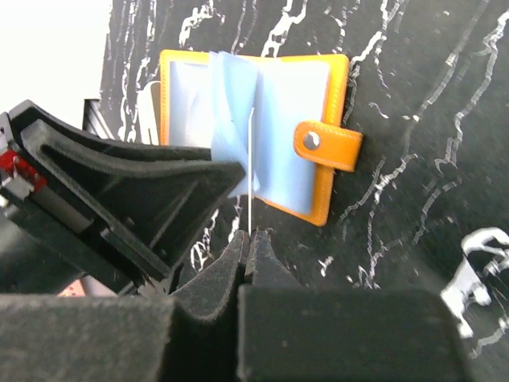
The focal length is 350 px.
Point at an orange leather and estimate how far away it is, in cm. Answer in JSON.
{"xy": [334, 154], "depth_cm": 19.4}
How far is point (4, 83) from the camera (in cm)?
53.5
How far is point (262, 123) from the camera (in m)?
0.247
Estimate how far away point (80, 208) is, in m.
0.159
